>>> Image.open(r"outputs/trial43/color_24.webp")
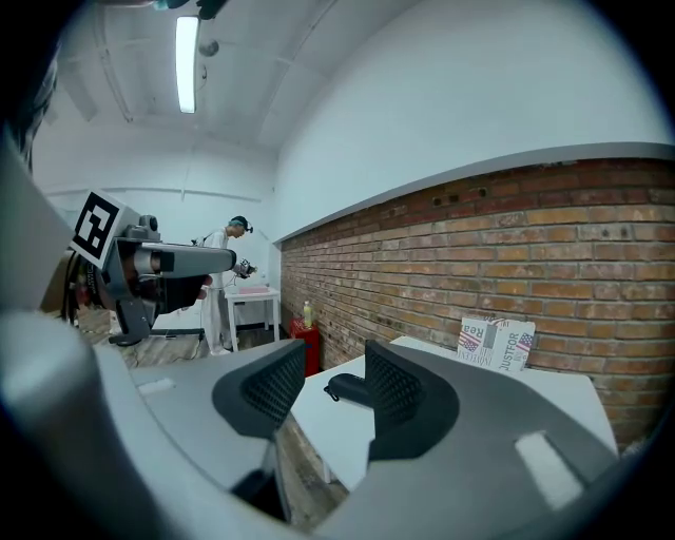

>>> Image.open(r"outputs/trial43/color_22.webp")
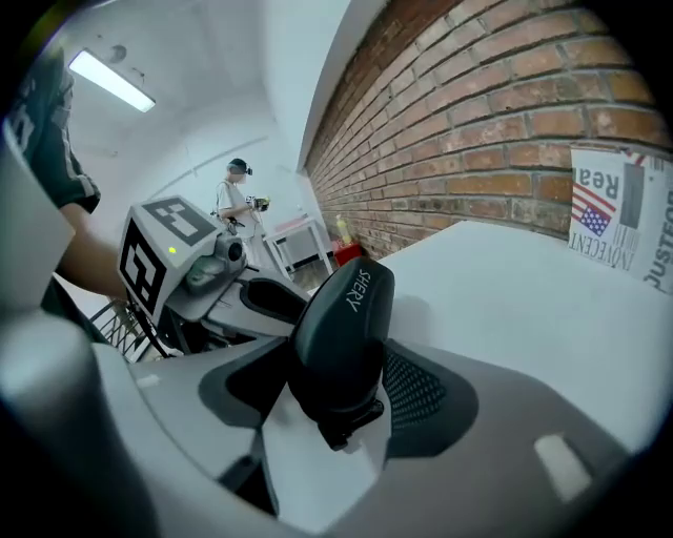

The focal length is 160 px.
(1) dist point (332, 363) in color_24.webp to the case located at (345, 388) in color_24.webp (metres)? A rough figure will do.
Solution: 1.06
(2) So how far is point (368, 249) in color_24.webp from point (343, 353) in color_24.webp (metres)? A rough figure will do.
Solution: 0.81
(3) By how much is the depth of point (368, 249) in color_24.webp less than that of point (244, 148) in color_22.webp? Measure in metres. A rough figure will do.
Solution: 0.92
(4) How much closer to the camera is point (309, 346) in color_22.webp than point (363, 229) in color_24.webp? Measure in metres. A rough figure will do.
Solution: 0.89
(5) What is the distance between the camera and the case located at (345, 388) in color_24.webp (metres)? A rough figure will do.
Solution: 0.33
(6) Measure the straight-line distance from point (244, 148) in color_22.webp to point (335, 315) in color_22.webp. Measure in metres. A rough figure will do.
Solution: 2.83
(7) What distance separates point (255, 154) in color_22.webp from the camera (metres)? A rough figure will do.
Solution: 1.95
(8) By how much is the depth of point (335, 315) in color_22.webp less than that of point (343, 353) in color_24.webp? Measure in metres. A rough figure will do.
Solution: 1.01
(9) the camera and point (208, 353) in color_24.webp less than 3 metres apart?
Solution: yes
